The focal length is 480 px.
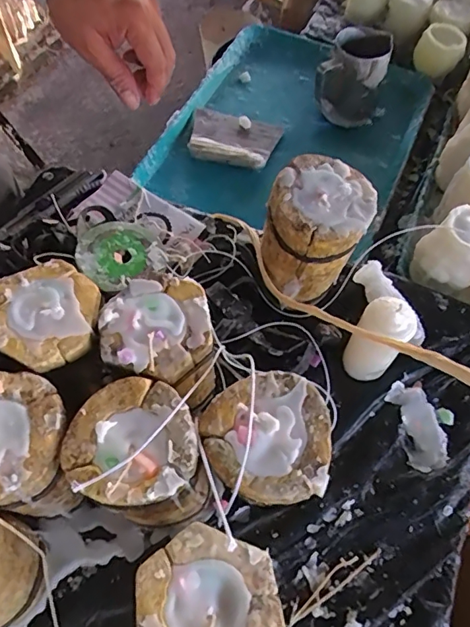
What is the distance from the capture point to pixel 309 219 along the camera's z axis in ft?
1.351

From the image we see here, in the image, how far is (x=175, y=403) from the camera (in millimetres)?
349

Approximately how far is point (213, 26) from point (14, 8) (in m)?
0.734

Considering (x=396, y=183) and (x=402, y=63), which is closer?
(x=396, y=183)

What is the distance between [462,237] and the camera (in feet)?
1.712

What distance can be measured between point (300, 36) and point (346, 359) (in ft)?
2.093

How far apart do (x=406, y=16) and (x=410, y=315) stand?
0.630 metres

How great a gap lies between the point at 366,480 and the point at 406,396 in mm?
98

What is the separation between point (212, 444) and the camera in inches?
13.24

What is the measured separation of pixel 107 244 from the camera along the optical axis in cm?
52.7

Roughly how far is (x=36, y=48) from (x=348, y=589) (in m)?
2.029

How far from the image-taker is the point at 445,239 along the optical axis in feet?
1.755

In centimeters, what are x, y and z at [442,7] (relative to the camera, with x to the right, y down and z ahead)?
(33.3, -49.1, 77.7)

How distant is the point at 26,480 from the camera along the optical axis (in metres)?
0.328

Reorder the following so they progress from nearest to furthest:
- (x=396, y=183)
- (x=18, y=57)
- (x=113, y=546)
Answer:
(x=113, y=546) → (x=396, y=183) → (x=18, y=57)

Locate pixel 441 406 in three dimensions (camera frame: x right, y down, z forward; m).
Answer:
(0.212, 0.096, 0.496)

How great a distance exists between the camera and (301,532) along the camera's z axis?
44.7 centimetres

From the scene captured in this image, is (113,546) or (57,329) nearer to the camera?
(57,329)

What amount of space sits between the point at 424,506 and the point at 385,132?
53.3cm

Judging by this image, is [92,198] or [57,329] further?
[92,198]

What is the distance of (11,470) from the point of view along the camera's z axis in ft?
1.082

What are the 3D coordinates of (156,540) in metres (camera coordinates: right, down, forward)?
(-0.072, 0.210, 0.447)

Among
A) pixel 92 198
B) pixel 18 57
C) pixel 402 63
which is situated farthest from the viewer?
pixel 18 57
